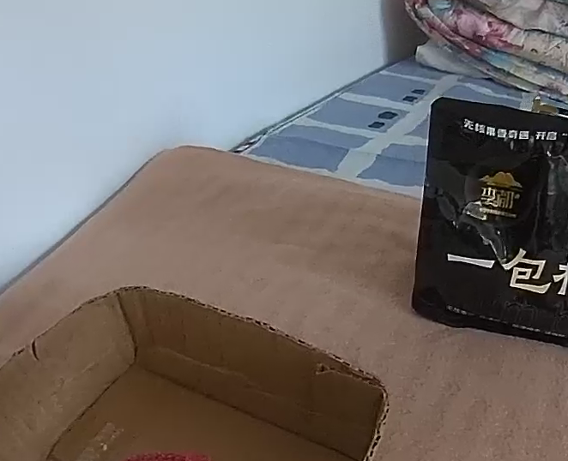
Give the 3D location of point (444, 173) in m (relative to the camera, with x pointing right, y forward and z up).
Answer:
(0.094, 0.307, 0.038)

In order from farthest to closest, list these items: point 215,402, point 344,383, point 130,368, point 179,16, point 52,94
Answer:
point 179,16 → point 52,94 → point 130,368 → point 215,402 → point 344,383

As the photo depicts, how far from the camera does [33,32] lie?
0.385 m

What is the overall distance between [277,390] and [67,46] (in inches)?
13.75

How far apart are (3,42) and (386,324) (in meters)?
0.362

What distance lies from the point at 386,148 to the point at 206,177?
0.237 m

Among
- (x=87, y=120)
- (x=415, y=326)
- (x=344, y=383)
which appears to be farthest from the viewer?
(x=87, y=120)

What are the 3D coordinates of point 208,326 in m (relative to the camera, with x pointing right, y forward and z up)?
(-0.039, 0.263, -0.048)

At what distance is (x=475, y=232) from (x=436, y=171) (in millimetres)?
44

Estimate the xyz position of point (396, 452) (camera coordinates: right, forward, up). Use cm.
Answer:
(6.1, 25.6, -11.4)

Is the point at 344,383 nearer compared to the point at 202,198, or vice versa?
the point at 344,383

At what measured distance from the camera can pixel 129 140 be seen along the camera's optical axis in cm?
51.3

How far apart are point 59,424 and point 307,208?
282 millimetres

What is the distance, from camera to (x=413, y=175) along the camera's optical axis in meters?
0.558

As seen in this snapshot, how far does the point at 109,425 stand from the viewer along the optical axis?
0.263 m

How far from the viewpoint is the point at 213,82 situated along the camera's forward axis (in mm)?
608

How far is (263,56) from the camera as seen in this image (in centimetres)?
68.2

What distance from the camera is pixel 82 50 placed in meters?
0.436

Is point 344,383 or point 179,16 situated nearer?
point 344,383

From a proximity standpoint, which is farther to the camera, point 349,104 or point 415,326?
point 349,104

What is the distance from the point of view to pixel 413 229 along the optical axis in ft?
1.432

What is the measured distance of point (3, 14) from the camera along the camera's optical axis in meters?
0.354

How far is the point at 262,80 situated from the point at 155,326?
1.600ft
